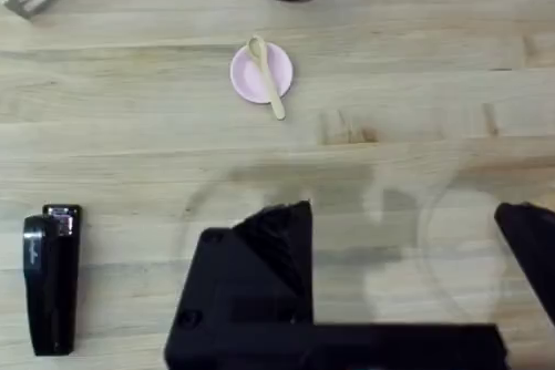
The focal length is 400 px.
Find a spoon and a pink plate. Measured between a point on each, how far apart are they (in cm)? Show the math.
Spoon: pixel (256, 43), depth: about 50.9 cm
Pink plate: pixel (246, 76), depth: about 51.7 cm
Offset in the image plane: about 4.2 cm
Depth offset = 51.7 - 50.9 = 0.8 cm
Distance = sqrt(offset in the image plane^2 + depth offset^2) = sqrt(4.2^2 + 0.8^2) = 4.3 cm
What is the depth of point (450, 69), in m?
0.54
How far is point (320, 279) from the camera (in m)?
0.52
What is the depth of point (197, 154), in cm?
51.8
